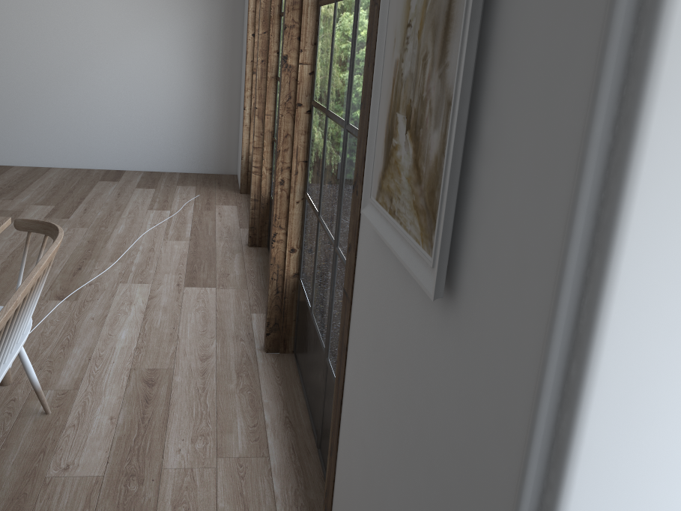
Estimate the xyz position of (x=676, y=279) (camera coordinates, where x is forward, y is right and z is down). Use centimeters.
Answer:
(56, 27, 2)

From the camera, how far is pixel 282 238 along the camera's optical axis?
10.5 ft

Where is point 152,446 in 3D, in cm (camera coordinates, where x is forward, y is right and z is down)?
(254, -72, 74)

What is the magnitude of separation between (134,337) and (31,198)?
10.2 feet

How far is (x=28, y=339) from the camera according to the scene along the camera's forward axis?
3.27 meters

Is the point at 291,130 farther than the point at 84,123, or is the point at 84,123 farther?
the point at 84,123

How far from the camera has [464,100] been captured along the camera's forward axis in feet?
2.54

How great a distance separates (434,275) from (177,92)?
6.85 metres

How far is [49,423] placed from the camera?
2.61 meters

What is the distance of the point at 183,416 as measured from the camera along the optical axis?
2.76 m

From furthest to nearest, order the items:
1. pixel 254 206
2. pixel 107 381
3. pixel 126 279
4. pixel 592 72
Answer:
pixel 254 206, pixel 126 279, pixel 107 381, pixel 592 72

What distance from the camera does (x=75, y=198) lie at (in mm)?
5956

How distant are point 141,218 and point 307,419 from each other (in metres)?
3.26

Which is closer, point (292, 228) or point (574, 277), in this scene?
point (574, 277)

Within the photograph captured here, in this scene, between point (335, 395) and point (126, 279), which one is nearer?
point (335, 395)

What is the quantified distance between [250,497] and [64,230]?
3429mm

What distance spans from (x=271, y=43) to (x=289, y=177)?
1853 mm

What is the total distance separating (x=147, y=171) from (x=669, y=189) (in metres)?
7.28

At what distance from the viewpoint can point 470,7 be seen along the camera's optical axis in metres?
0.74

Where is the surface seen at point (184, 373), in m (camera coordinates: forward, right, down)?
(3.10, -0.73, 0.56)

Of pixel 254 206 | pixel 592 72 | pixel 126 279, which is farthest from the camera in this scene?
pixel 254 206

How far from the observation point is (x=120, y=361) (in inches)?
124

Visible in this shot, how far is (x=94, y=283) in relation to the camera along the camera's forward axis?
13.3ft
